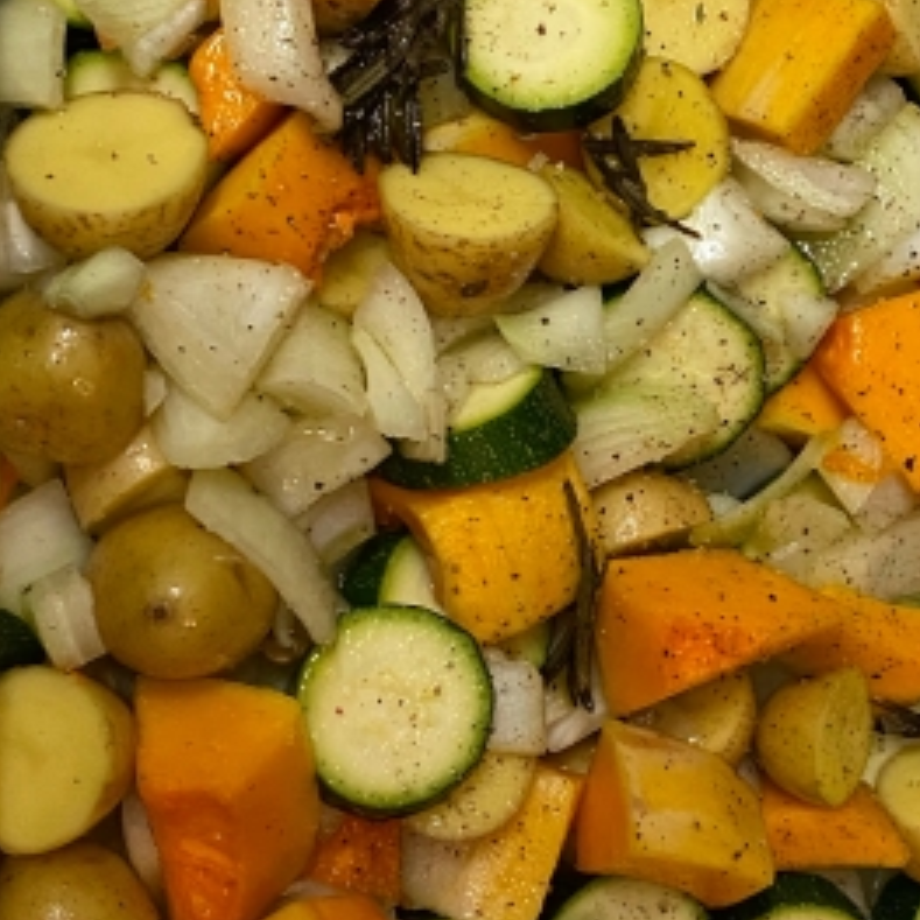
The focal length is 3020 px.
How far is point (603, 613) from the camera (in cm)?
73.7
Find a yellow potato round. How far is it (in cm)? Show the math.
Position in the image: (110, 173)
Endpoints: (8, 183), (204, 162)
Apparent size = √((204 − 8)² + (183 − 162)²) = 197 px
True size ≈ 4.4 cm
Depth = focal length × true size / apparent size = 3020 × 4.4 / 197 = 67.5 cm
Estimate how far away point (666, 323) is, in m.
0.749
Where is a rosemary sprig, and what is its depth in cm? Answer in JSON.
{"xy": [404, 50], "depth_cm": 70.9}
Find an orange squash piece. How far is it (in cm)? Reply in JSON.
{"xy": [225, 802], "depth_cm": 68.7}
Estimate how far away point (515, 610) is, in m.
0.722
